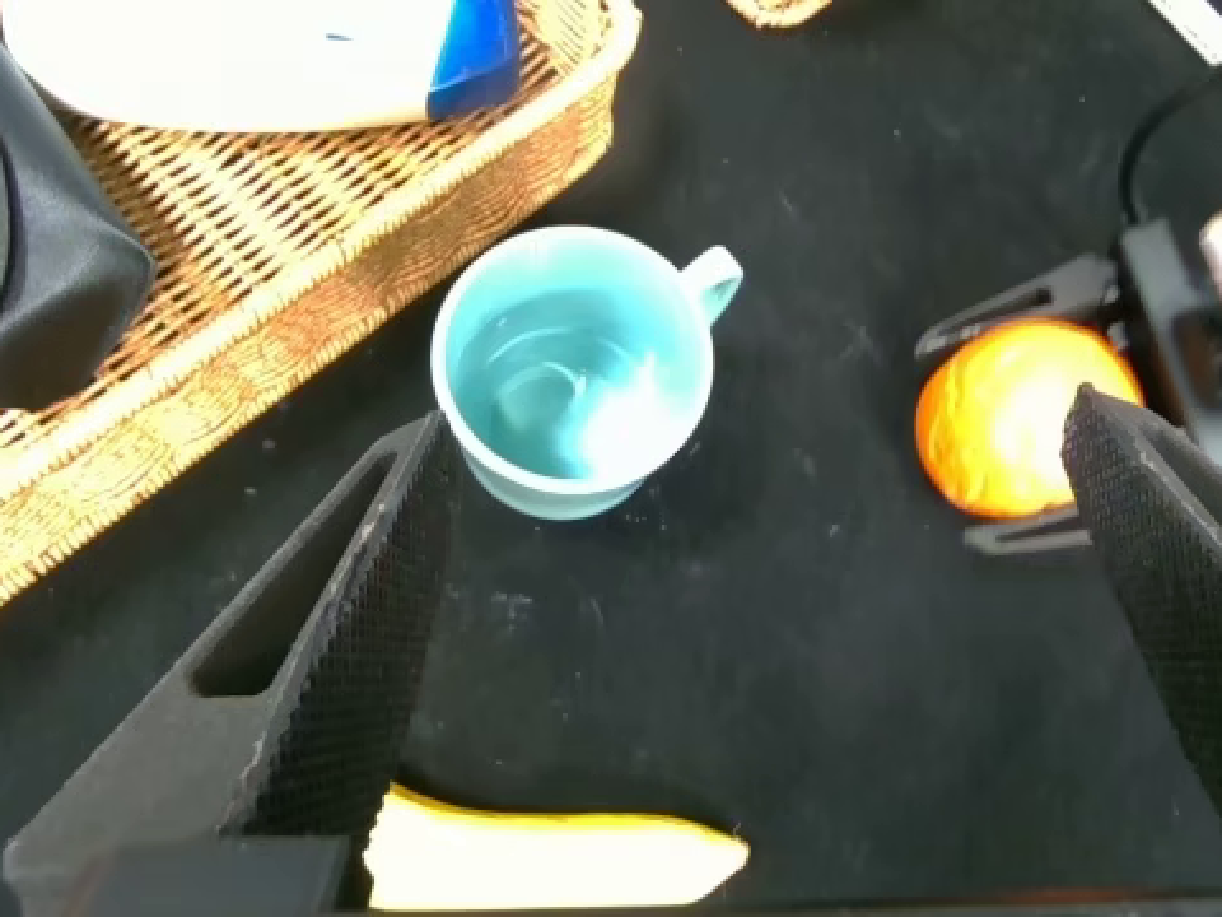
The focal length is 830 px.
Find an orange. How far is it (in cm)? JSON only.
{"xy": [996, 398], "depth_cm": 28.4}
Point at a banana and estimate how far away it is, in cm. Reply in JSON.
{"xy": [459, 857], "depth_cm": 25.7}
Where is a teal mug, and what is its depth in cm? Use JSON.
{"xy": [571, 334], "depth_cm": 30.1}
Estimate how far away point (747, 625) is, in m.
0.32
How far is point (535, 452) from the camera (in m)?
0.32
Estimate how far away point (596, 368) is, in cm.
31.5
